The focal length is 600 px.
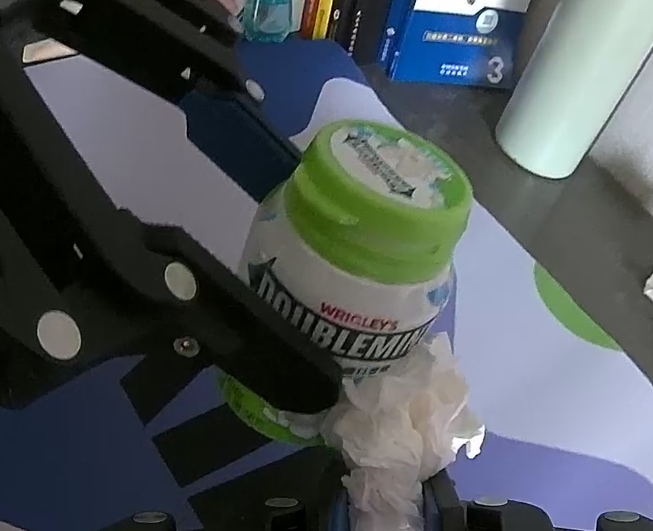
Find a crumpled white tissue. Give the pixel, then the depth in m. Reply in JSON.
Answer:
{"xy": [401, 428], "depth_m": 0.126}

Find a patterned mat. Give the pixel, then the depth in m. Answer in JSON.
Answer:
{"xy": [541, 428], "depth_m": 0.234}

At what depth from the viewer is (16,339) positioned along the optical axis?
7.0 centimetres

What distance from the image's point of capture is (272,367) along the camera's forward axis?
0.120 metres

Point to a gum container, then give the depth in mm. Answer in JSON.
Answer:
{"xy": [354, 284], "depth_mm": 123}

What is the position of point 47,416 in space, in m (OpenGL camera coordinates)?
(-0.100, -0.050, -0.191)

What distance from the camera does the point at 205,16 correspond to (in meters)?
0.155

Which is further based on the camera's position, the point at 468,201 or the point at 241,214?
the point at 241,214

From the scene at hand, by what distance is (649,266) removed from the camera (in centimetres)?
34.2

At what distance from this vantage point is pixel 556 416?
0.240m

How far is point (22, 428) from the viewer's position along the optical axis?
0.185m

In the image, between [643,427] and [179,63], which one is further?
[643,427]

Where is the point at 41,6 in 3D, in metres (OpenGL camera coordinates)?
(-0.062, 0.057, -0.110)

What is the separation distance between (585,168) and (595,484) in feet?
0.837

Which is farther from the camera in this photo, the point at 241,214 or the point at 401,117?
the point at 401,117

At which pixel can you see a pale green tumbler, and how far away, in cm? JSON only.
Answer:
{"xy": [588, 54], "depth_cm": 31.0}

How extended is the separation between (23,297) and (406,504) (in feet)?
0.286

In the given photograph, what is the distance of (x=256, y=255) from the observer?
0.133 meters

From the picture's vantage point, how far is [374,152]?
0.415 ft

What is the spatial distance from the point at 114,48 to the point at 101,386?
0.123 meters

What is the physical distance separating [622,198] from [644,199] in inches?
0.76
